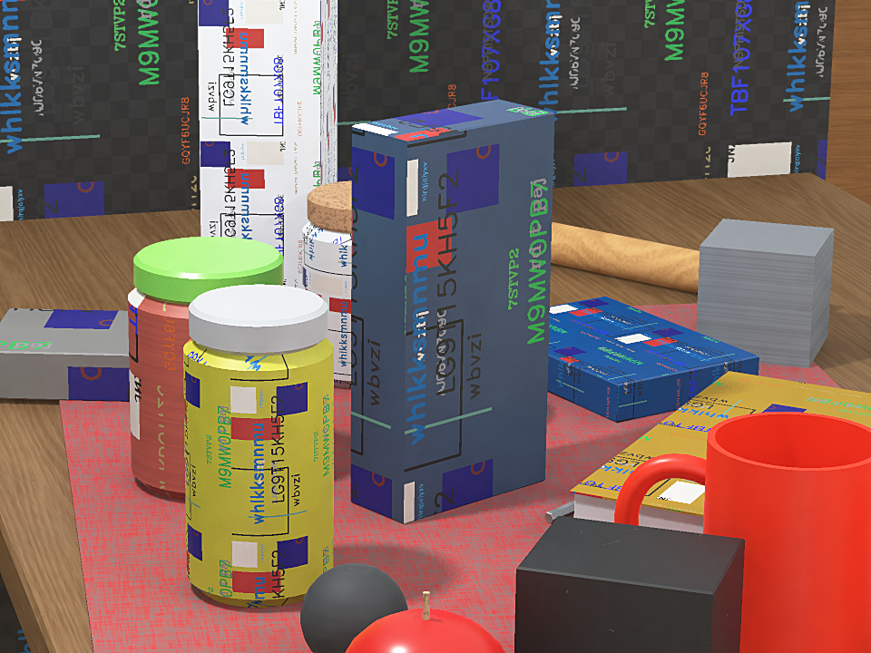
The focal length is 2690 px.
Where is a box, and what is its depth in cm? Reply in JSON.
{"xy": [450, 307], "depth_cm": 121.0}
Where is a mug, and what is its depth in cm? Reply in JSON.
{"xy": [785, 524], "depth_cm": 103.8}
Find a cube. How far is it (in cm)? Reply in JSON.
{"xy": [767, 289], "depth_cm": 145.0}
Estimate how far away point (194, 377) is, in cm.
110.4
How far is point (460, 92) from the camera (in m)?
1.812
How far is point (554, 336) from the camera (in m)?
1.435
